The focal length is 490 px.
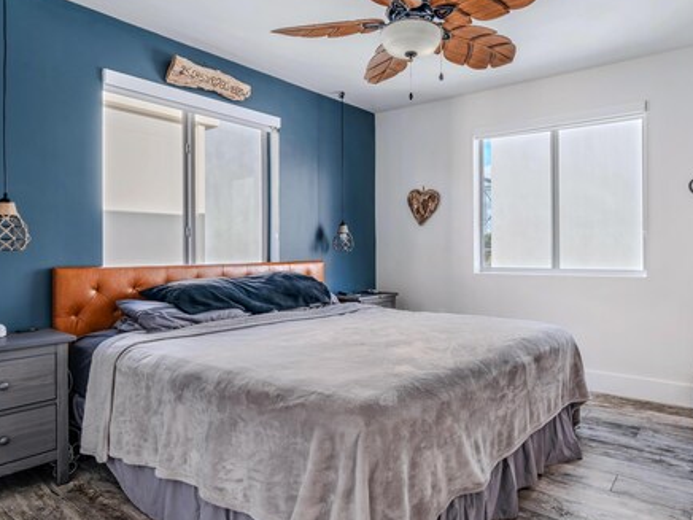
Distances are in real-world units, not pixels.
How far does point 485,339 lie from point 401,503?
3.85 ft

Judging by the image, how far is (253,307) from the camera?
129 inches

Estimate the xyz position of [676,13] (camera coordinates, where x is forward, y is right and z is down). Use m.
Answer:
(3.03, 2.10, -1.57)

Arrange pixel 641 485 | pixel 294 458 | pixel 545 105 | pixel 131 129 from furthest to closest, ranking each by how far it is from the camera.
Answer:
pixel 545 105
pixel 131 129
pixel 641 485
pixel 294 458

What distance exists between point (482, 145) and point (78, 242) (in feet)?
11.7

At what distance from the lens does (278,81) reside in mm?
4352

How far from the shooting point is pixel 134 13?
317 cm

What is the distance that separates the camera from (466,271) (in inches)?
188

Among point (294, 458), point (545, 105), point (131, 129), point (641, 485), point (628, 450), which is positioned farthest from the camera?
point (545, 105)

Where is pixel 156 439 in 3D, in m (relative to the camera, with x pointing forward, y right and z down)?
(2.08, -0.79, 0.75)

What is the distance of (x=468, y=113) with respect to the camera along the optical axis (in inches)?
186

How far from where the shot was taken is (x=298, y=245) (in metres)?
4.57

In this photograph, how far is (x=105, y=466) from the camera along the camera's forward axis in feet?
8.83

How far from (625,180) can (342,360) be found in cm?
320

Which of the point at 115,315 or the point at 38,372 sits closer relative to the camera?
the point at 38,372

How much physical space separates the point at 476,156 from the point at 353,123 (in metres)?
1.35

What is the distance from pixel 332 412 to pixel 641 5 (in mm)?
3112

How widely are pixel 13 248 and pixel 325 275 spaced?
8.69 feet

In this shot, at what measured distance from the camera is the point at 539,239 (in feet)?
14.5

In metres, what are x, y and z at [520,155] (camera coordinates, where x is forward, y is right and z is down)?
(4.52, 1.64, -0.98)

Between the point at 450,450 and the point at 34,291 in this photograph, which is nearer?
the point at 450,450

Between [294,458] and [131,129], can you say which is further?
[131,129]

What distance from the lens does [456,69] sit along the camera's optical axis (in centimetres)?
406
